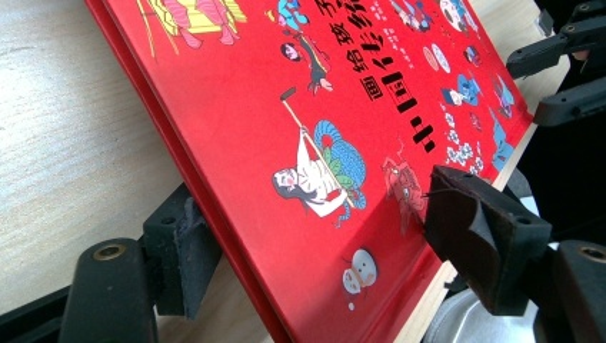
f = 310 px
**How far into the scene is pixel [293, 149], counting from the camera? Measure in cm. Digits only.**
8.9

**How far from pixel [32, 262] is pixel [293, 149]? Measure in cm. Digits only.**
7.8

**how far pixel [500, 283] from pixel [89, 185]
Measure in cm. Digits only.**
11.7

**Tell me how much more distant pixel [453, 60] is than pixel [183, 216]. Measure in cm. Digits only.**
13.5

**Pixel [89, 185] — depth? Measure in cm. Digits only.**
9.6

